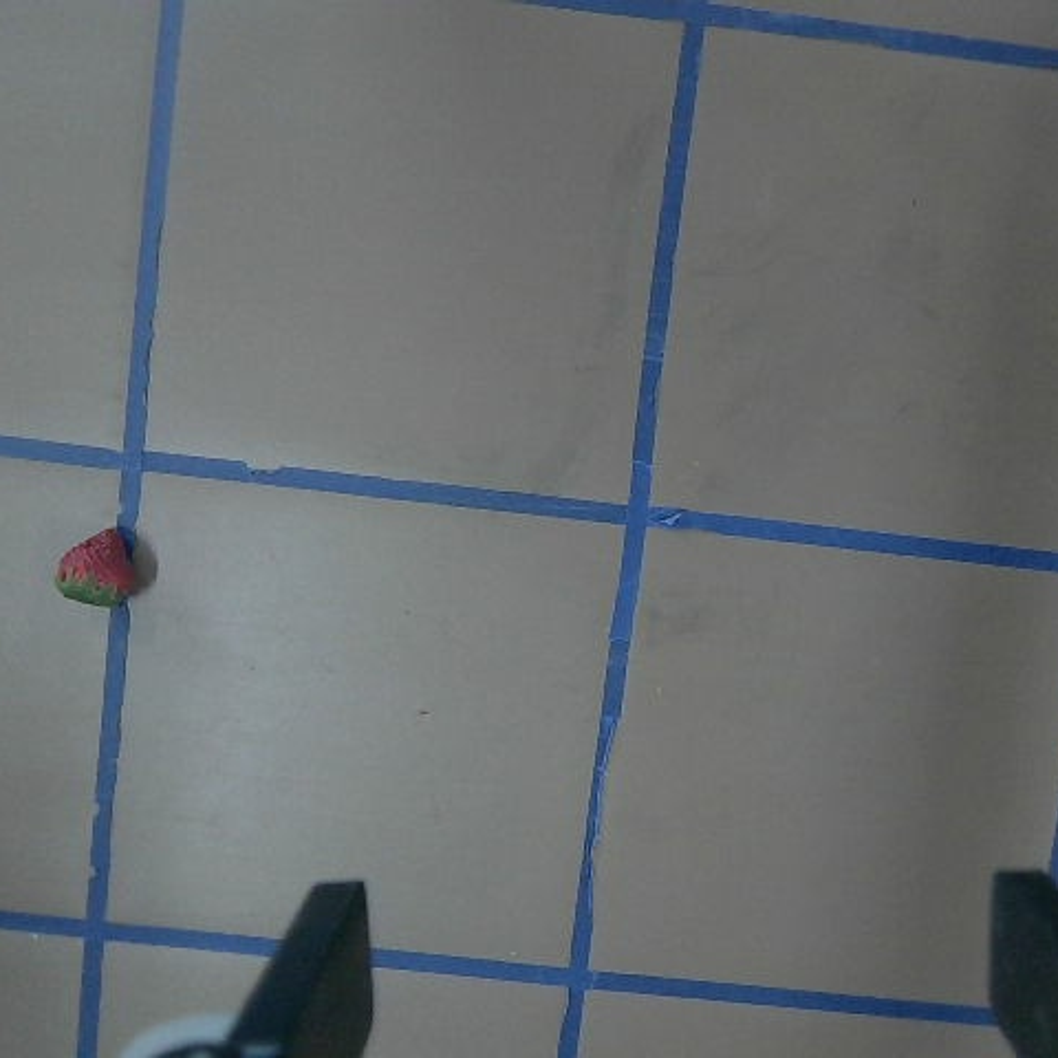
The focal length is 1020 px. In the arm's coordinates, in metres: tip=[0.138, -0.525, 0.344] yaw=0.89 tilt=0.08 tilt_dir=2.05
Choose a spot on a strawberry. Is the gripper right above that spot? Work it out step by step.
Strawberry: at (95, 574)
Where the gripper would land: (606, 631)
Error right in the image: about -0.233 m
Error up in the image: about 0.037 m
Image right, in the arm's axes = (cos(yaw), sin(yaw)) = (cos(0.89), sin(0.89)) = (0.629, 0.777)
Image up, in the arm's axes = (-sin(yaw), cos(yaw)) = (-0.777, 0.629)
Move = error right * image right + error up * image up = -0.233 * (0.629, 0.777) + 0.037 * (-0.777, 0.629) = (-0.175, -0.158) m
Goal = tip + move = (0.138, -0.525) + (-0.175, -0.158) = (-0.037, -0.683) m
Distance to move = sqrt((-0.175)^2 + (-0.158)^2) = 0.236 m
Lined up (within 0.02 m)? 0.236 >= 0.02, so no
